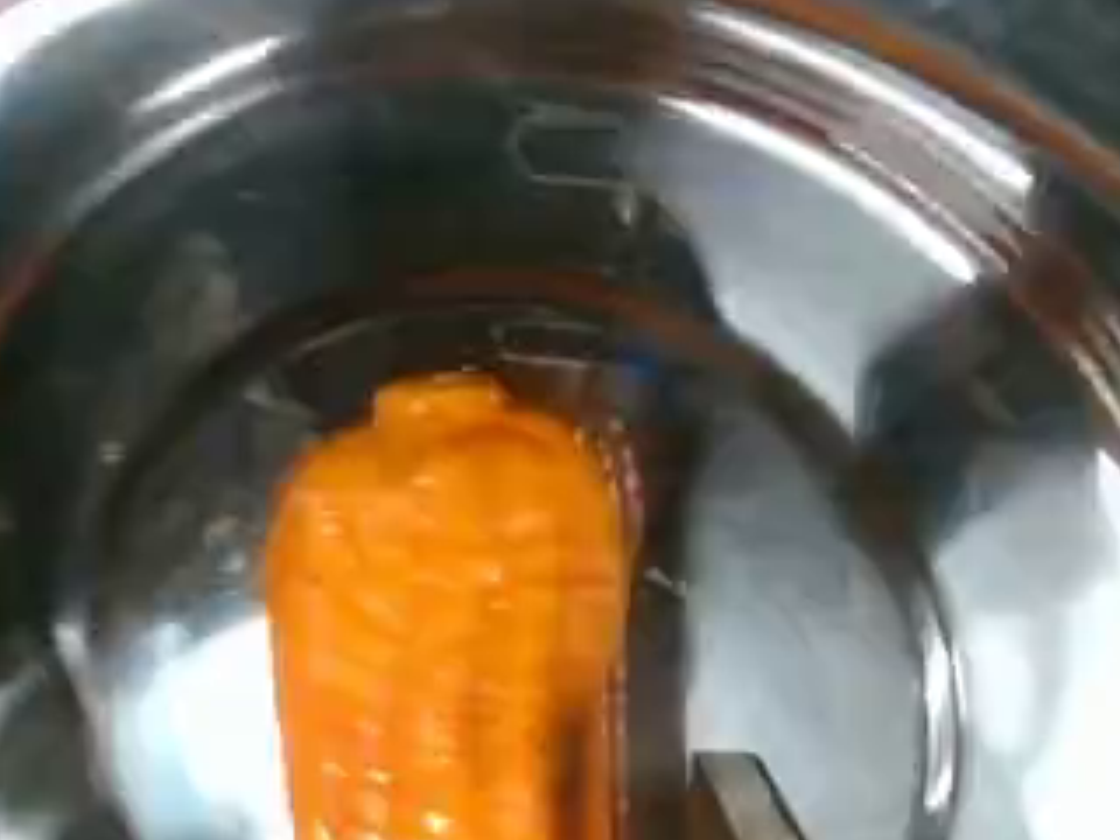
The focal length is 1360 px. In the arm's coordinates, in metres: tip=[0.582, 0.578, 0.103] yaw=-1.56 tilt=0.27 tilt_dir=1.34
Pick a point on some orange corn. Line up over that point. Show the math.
Orange corn: at (442, 540)
Going straight down, the gripper lands at: (362, 701)
Gap right in the picture ~ 0.010 m
Gap up in the picture ~ 0.021 m
Picture right, in the arm's axes = (cos(yaw), sin(yaw)) = (cos(-1.56), sin(-1.56)) = (0.011, -1.000)
Picture up, in the arm's axes = (-sin(yaw), cos(yaw)) = (1.000, 0.011)
Move = gap right * picture right + gap up * picture up = 0.010 * (0.011, -1.000) + 0.021 * (1.000, 0.011) = (0.021, -0.010) m
New position = tip + move = (0.582, 0.578) + (0.021, -0.010) = (0.603, 0.568) m
Distance to move = sqrt(0.021**2 + (-0.010)**2) = 0.023 m
Lined up before moving (within 0.02 m)? 0.023 >= 0.02, so no
